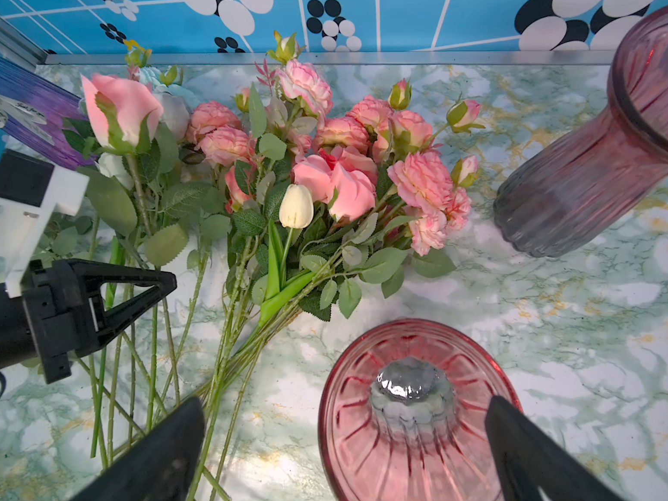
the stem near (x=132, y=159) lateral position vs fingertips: 200 mm left.
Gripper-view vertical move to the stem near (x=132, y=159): Up.
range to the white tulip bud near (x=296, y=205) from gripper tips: 229 mm.
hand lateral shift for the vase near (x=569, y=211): 205 mm right.
